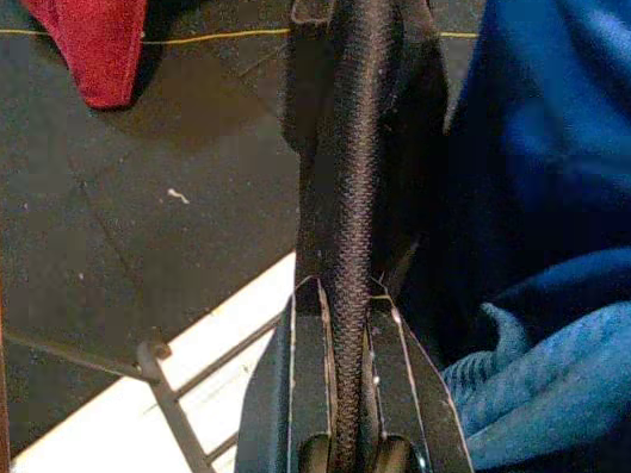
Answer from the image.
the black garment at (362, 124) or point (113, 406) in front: the black garment at (362, 124)
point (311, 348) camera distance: 0.077 metres
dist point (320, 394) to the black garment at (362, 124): 0.057 metres
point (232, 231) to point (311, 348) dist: 0.914 metres
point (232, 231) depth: 0.975 metres
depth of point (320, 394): 0.071 metres
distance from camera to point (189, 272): 0.948 metres
